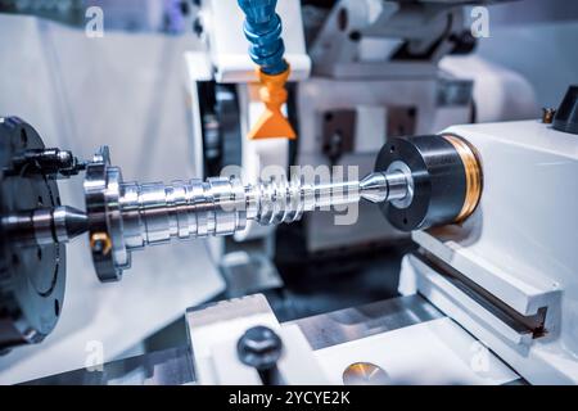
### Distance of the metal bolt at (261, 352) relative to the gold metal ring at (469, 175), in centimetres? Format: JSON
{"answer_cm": 22.5}

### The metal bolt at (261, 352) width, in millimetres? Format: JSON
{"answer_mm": 28}

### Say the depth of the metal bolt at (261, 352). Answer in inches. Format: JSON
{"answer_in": 11.4}

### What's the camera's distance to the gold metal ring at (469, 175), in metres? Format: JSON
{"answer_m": 0.384}

